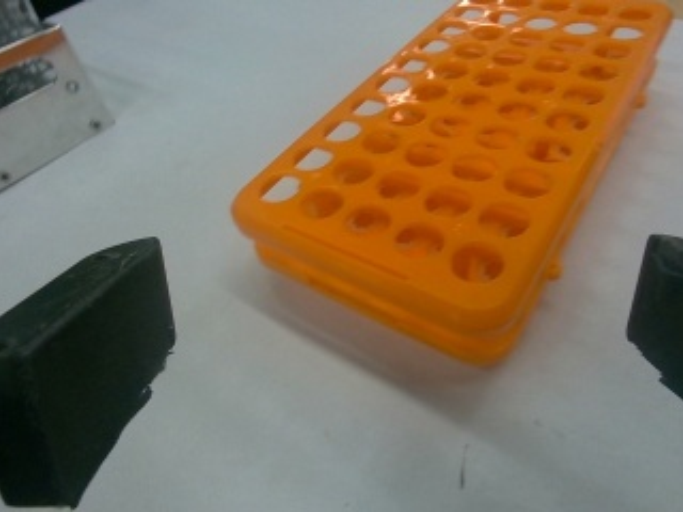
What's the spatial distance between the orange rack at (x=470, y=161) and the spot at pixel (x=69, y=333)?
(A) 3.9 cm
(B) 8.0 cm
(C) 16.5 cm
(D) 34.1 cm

C

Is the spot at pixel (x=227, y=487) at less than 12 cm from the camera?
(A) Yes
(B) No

B

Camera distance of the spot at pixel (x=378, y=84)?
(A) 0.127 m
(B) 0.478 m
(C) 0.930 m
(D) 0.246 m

D

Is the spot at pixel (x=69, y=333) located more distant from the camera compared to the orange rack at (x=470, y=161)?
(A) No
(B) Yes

A

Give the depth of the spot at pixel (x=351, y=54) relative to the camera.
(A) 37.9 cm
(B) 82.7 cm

A

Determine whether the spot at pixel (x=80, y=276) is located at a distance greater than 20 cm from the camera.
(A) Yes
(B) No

B

